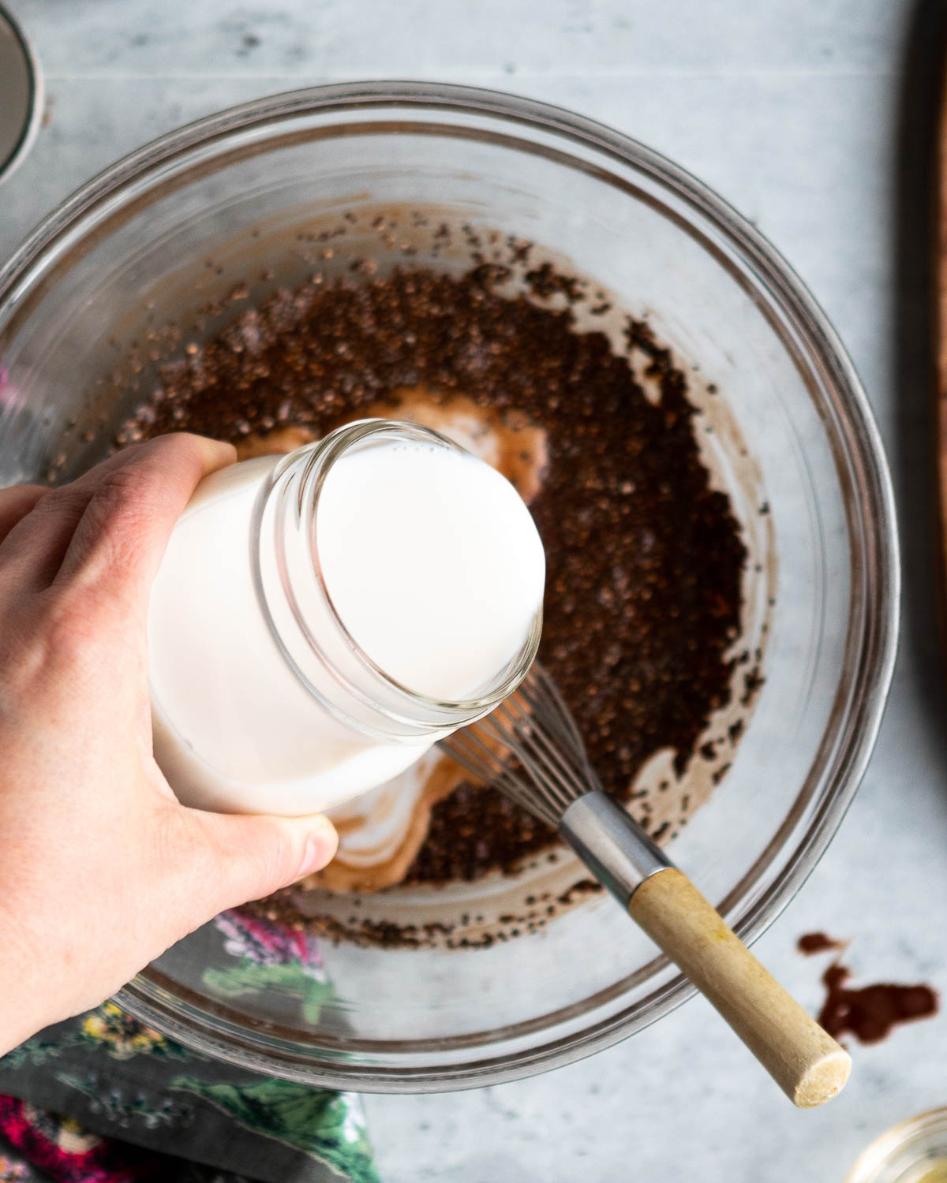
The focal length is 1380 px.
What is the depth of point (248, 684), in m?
0.330
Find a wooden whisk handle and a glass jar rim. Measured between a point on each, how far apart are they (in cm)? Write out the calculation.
Wooden whisk handle: pixel (740, 988), depth ≈ 33.9 cm
Glass jar rim: pixel (309, 513), depth ≈ 31.4 cm
Gap in the image plane ≈ 15.4 cm
Depth gap = 33.9 − 31.4 = 2.5 cm
Distance = √(gap in the image plane² + depth gap²) = √(15.4² + 2.5²) = 15.6 cm
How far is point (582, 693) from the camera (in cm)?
48.9
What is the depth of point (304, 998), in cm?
48.4
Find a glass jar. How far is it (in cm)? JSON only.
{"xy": [281, 647], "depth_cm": 32.3}
